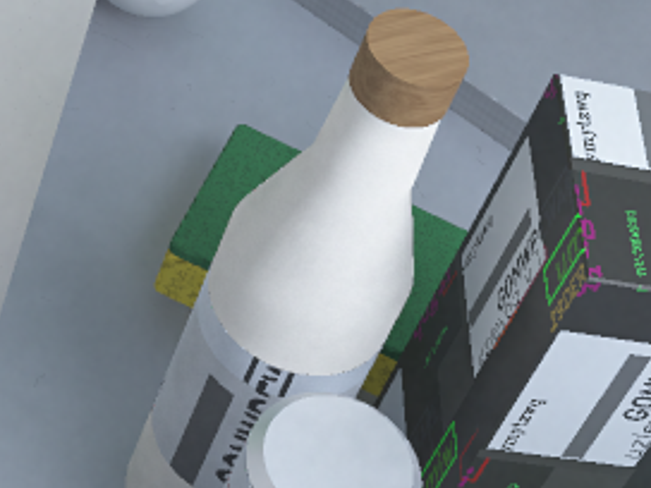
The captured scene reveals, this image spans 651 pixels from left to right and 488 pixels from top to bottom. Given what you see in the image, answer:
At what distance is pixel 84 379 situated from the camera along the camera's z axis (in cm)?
75.5

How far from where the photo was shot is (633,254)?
57.1cm

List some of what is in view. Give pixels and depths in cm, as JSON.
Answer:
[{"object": "box", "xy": [587, 362], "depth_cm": 59.1}]

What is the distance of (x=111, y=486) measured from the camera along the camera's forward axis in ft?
2.40

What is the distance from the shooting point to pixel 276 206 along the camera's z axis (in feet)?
2.01

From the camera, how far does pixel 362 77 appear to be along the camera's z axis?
57.0cm

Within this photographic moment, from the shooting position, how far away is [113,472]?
734 mm

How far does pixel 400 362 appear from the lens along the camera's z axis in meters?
0.71

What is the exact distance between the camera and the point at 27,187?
2.128ft
